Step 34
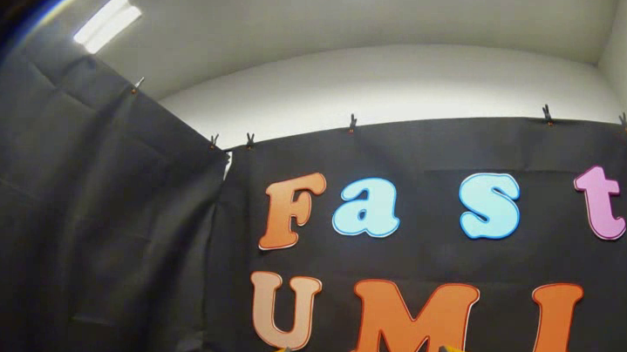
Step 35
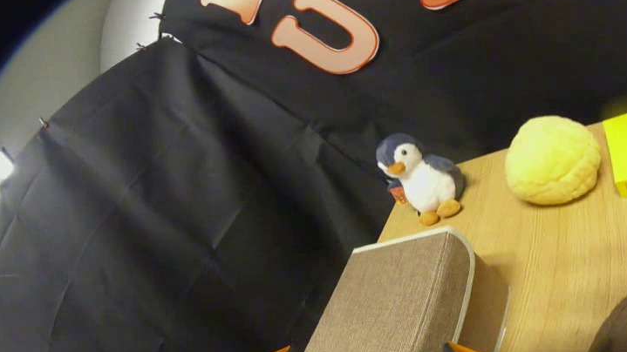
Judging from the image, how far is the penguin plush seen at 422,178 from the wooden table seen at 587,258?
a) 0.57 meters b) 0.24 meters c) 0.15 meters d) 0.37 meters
d) 0.37 meters
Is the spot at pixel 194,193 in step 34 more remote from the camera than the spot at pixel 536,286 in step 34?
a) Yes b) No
a) Yes
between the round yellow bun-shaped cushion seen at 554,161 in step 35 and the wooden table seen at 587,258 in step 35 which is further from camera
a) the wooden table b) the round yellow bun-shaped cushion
b) the round yellow bun-shaped cushion
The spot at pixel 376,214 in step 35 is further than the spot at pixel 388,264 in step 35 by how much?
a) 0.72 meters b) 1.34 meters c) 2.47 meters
a) 0.72 meters
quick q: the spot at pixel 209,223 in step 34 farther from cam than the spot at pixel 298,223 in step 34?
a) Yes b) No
a) Yes
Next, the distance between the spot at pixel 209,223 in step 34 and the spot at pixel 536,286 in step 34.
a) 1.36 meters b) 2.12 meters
a) 1.36 meters
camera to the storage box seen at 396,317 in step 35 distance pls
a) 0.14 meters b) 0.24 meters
b) 0.24 meters
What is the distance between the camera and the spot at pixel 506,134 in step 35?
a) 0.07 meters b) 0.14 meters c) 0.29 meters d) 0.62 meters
d) 0.62 meters
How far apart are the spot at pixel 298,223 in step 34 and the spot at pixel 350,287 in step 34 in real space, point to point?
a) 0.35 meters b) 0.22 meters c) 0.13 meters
a) 0.35 meters
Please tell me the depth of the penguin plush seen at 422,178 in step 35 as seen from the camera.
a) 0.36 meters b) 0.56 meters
b) 0.56 meters
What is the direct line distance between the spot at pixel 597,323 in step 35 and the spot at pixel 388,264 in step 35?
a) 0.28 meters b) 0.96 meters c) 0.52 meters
a) 0.28 meters
